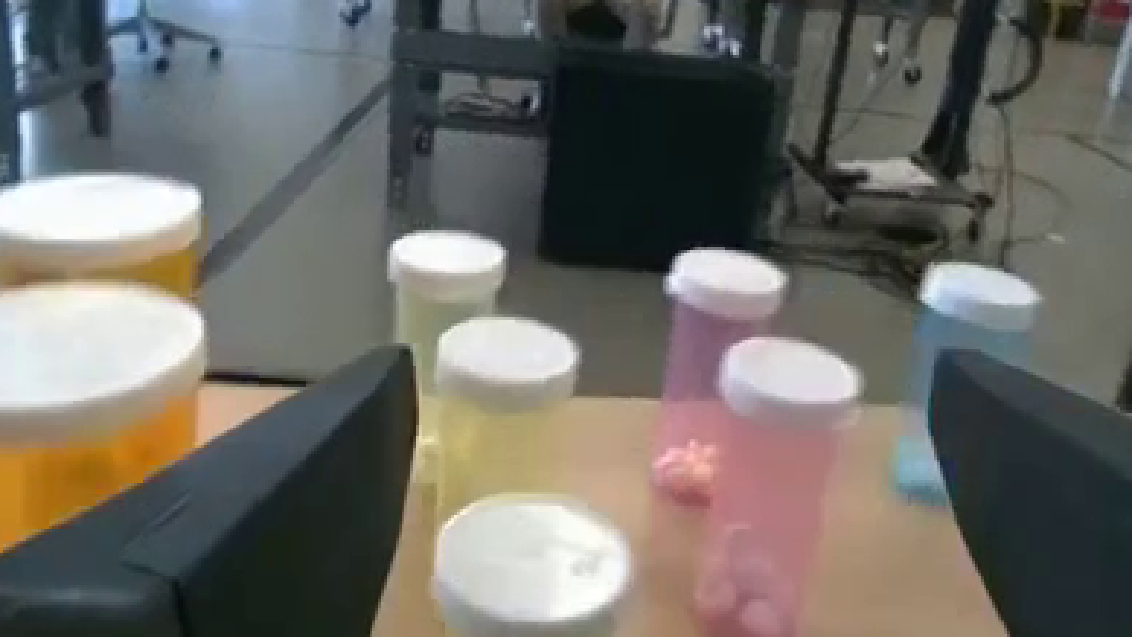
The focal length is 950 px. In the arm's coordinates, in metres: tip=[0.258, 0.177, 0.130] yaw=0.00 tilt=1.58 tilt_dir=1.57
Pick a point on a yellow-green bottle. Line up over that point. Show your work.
Yellow-green bottle: at (525, 600)
Where the gripper would land: below the image
Gap right in the image ~ -0.011 m
Gap up in the image ~ 0.003 m
Image right, in the arm's axes = (cos(yaw), sin(yaw)) = (cos(0.00), sin(0.00)) = (1.000, 0.000)
Image up, in the arm's axes = (-sin(yaw), cos(yaw)) = (0.000, 1.000)
Move = gap right * image right + gap up * image up = -0.011 * (1.000, 0.000) + 0.003 * (0.000, 1.000) = (-0.011, 0.003) m
Target = tip + move = (0.258, 0.177) + (-0.011, 0.003) = (0.247, 0.180) m
Distance to move = sqrt((-0.011)**2 + 0.003**2) = 0.011 m
Lined up to begin with (within 0.02 m)? 0.011 < 0.02, so yes
